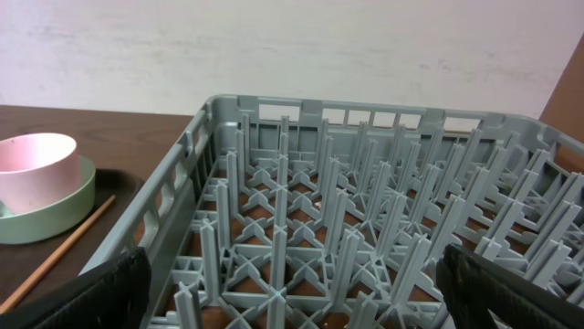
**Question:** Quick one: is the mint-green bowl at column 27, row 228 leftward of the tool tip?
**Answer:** Yes.

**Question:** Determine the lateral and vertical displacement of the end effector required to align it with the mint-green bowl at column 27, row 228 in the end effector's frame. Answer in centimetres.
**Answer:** 24.9 to the left, 10.0 down

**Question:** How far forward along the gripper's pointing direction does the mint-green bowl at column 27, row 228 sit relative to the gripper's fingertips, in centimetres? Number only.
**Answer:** 15.4

